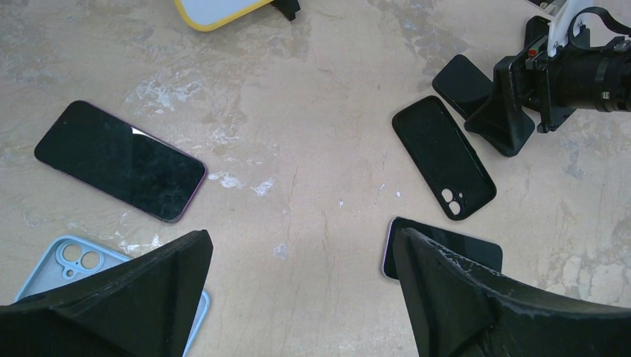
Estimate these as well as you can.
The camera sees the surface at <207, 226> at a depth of thirteen inches.
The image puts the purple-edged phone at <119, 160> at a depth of twelve inches.
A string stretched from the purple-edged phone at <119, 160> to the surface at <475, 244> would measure sixteen inches.
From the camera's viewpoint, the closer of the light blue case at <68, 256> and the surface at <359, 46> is the light blue case at <68, 256>.
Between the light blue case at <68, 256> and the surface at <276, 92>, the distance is ten inches.
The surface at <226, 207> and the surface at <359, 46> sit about ten inches from each other.
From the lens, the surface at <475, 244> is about fifteen inches away.
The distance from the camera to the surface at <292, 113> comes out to fourteen inches.
